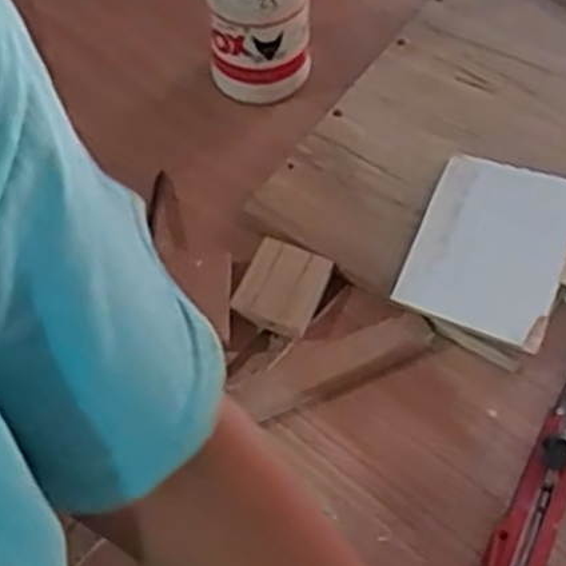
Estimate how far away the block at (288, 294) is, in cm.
63.0
